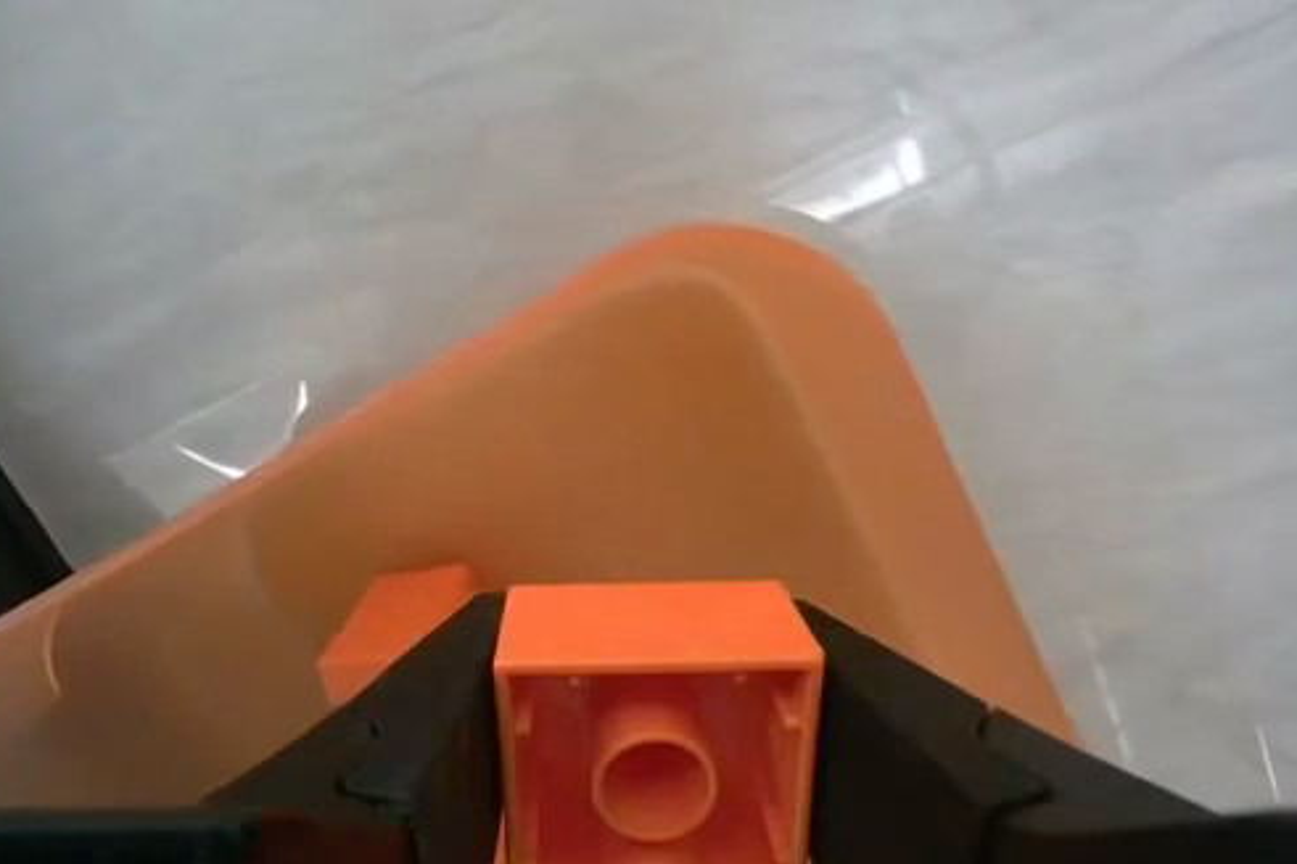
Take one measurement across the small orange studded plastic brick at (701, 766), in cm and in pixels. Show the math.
Actual span ≈ 3.0 cm
Edges: (505, 766), (812, 766)
Span in the image = 812 − 505 = 307 px
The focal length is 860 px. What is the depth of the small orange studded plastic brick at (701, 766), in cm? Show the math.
Distance = focal length × actual span / span in the image = 860 × 3.0 / 307 = 8.4 cm
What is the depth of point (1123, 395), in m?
0.14
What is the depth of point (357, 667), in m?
0.13
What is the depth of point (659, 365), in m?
0.14
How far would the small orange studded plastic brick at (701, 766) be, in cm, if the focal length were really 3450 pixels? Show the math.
Distance = focal length × actual span / span in the image = 3450 × 3.0 / 307 = 33.7 cm
